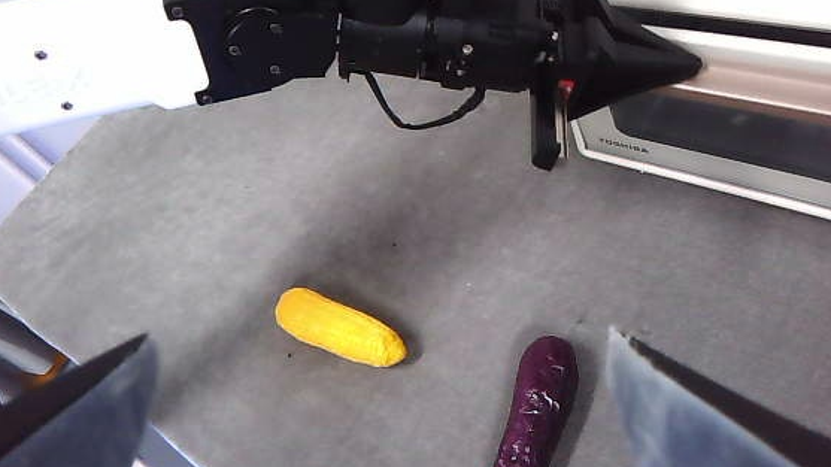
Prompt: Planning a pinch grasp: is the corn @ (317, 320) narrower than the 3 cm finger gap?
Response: No

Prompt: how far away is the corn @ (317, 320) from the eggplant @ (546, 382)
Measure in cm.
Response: About 20.2 cm

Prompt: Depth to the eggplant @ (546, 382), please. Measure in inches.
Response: About 18.4 in

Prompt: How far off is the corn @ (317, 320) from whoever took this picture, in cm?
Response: About 57.1 cm

